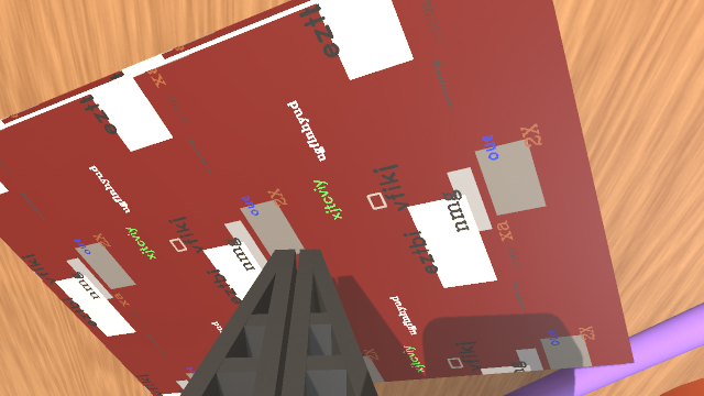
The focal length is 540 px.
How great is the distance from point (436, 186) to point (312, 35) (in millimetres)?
45

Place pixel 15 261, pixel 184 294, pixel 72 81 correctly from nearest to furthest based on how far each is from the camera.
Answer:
pixel 72 81
pixel 184 294
pixel 15 261

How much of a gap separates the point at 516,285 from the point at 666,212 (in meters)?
0.041

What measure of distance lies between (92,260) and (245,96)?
88 millimetres

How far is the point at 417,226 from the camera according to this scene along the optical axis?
5.44 inches

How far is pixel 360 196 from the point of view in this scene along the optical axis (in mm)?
136

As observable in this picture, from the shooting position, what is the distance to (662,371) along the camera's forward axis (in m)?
0.172

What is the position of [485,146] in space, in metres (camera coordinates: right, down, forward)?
(0.030, -0.011, 0.120)

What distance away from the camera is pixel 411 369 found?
174 mm

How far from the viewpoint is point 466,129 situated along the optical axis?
0.389 feet

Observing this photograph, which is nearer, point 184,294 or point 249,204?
point 249,204

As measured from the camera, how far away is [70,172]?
0.153 m

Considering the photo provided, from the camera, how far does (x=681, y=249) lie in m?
0.144

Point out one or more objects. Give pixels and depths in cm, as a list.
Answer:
- pen (645, 352): 15.7 cm
- book (337, 163): 13.2 cm

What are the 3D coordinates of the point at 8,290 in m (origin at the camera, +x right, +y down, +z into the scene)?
(-0.142, 0.038, 0.224)

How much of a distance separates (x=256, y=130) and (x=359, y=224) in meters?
0.036

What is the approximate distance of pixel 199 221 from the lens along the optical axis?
0.505 ft
